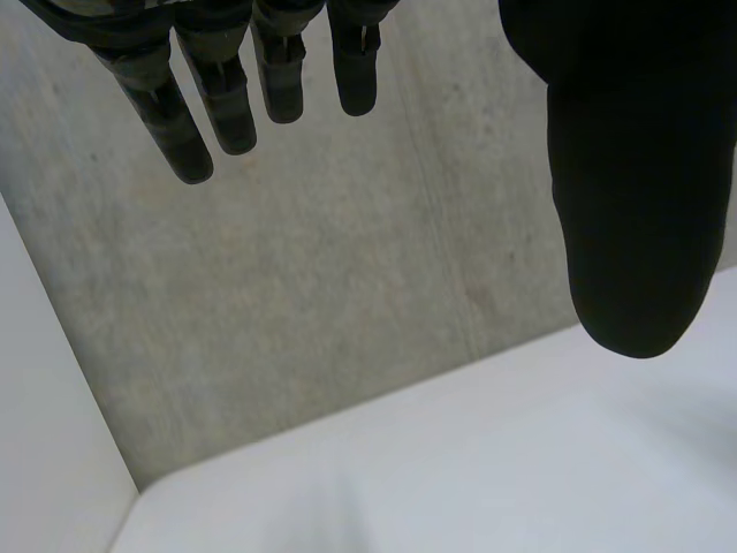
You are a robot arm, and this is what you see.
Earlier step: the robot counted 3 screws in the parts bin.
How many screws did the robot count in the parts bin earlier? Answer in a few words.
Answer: 3 screws
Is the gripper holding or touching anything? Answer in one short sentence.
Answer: The gripper does not appear to be holding anything.
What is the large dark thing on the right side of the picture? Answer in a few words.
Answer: a black gripper thumb or finger
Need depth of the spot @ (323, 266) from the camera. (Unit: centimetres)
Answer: 69 centimeters
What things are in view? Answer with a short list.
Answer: black robot fingers, grey surface, white surfaces
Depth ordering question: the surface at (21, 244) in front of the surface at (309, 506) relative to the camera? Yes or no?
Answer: No
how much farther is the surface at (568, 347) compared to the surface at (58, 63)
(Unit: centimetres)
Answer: 11 centimeters
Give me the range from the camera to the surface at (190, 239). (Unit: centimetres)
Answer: 65 centimeters
